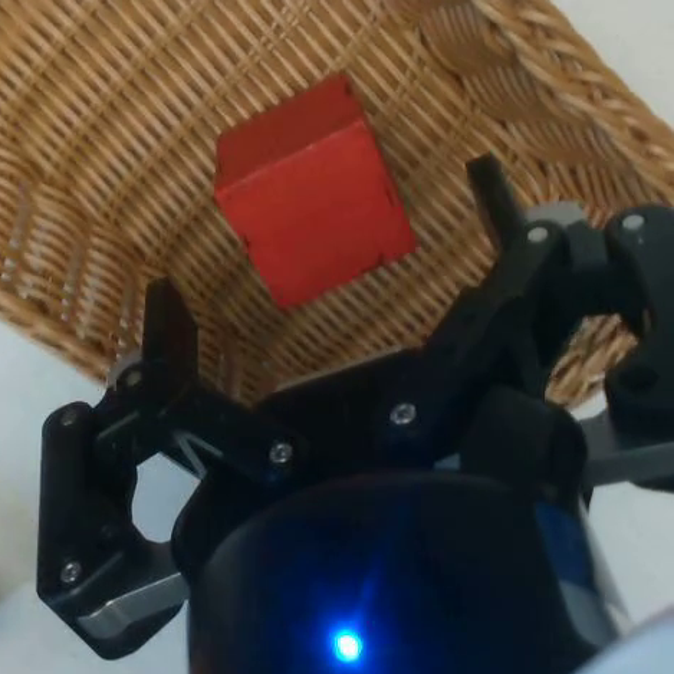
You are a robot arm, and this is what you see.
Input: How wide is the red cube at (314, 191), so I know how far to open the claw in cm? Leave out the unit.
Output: 5.0
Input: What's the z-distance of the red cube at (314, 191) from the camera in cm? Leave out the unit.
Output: 26.5
